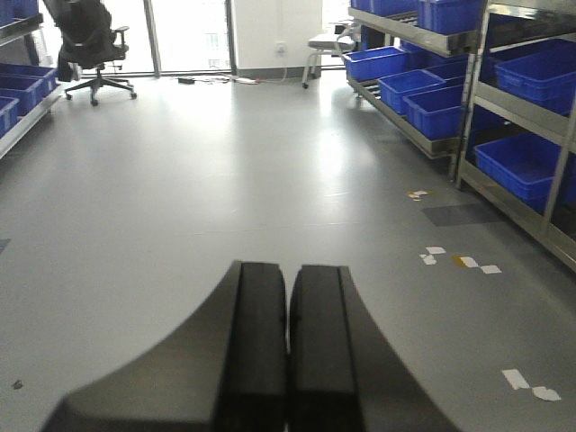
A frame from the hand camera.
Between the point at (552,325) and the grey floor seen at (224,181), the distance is one hundred sixty-four centimetres.
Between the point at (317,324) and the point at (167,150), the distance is two hundred ninety-two centimetres.
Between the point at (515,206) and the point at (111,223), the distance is one hundred seventy-seven centimetres.
